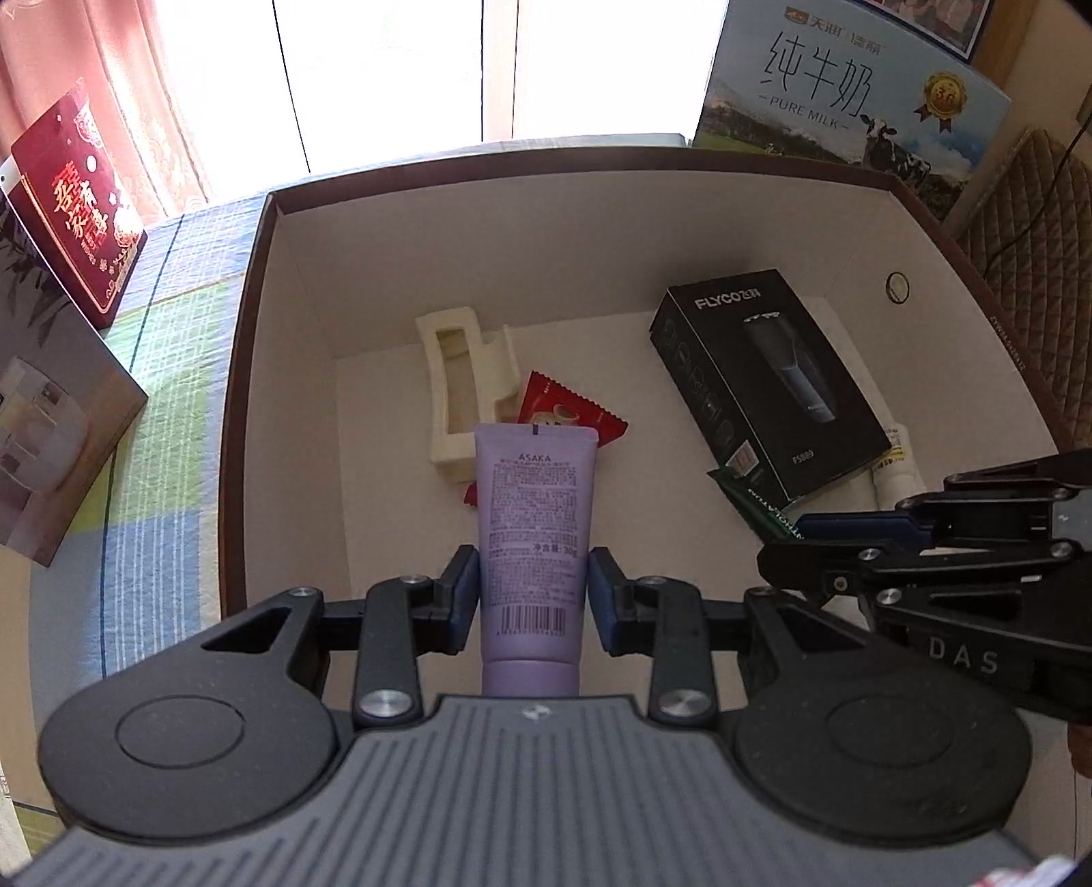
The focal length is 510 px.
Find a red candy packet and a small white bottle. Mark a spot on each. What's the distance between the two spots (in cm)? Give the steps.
Red candy packet: pixel (547, 402), depth ≈ 23.3 cm
Small white bottle: pixel (896, 478), depth ≈ 23.2 cm
Difference in the image plane ≈ 20.0 cm
Depth difference = 23.3 - 23.2 = 0.1 cm
Distance = sqrt(difference in the image plane^2 + depth difference^2) = sqrt(20.0^2 + 0.1^2) = 20.0 cm
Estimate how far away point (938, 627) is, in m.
0.080
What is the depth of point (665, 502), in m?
0.242
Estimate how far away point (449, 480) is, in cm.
23.6
